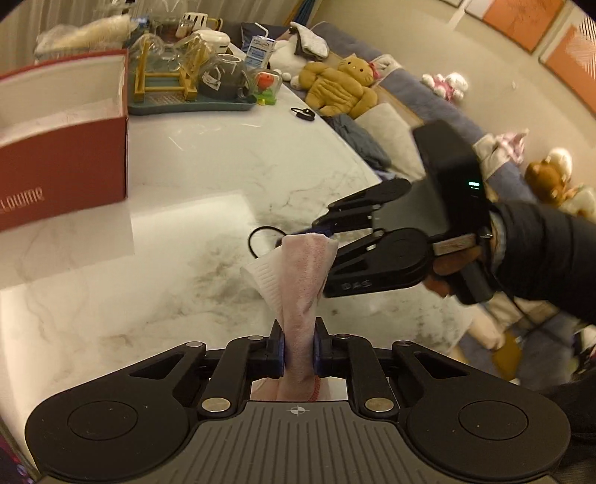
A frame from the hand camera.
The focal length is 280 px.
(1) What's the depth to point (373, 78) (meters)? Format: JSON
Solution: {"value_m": 1.318}
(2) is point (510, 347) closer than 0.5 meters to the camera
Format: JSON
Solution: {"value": false}
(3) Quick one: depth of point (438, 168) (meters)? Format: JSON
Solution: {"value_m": 0.134}
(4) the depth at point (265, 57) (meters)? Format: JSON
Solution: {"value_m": 0.506}
